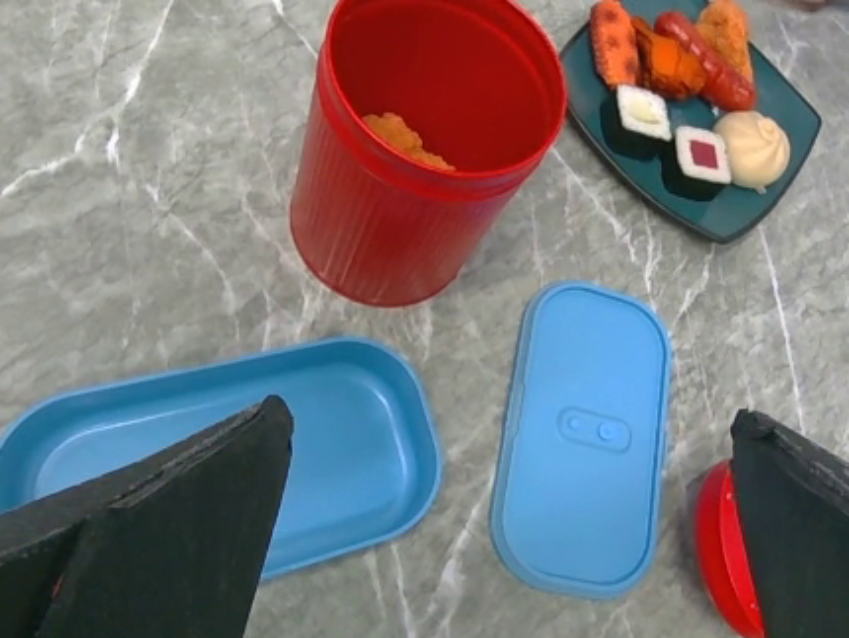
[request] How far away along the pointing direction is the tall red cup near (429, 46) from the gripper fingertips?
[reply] 272 millimeters.
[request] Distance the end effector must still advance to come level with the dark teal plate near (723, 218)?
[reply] 323 millimeters.
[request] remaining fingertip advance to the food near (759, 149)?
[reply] 361 millimeters.
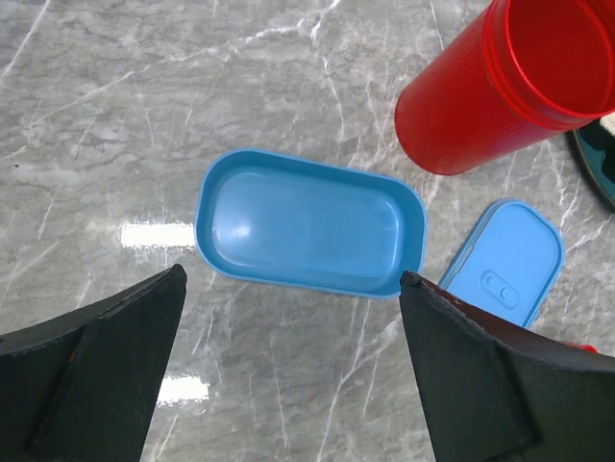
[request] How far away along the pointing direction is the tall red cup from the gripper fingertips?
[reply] 146 millimeters.
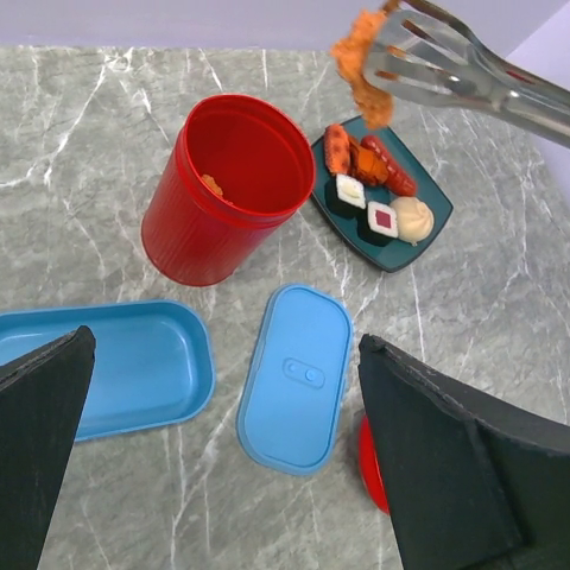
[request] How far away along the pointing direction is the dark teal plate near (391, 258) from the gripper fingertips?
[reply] 293 millimeters.
